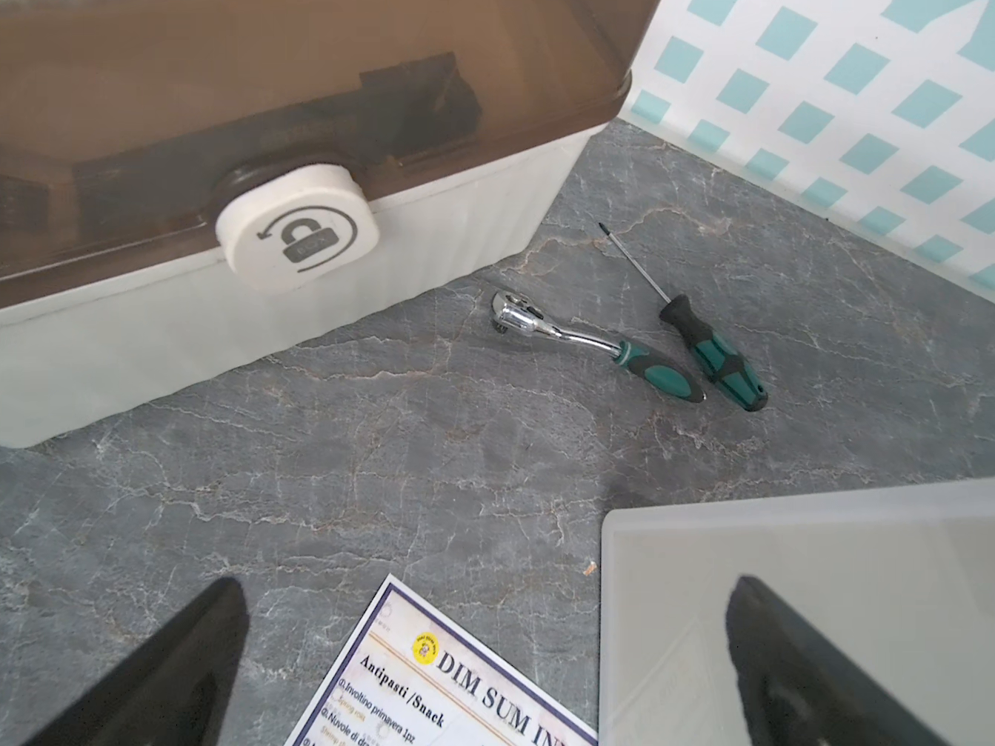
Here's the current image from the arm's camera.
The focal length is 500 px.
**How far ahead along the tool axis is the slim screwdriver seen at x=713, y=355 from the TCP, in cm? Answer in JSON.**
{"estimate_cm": 22.7}

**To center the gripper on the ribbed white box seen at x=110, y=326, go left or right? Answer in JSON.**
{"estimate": "left"}

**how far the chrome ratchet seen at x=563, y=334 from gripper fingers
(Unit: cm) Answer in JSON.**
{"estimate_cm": 23.6}

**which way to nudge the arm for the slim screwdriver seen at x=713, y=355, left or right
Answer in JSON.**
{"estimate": "right"}

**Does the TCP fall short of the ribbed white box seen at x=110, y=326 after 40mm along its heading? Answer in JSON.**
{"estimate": true}

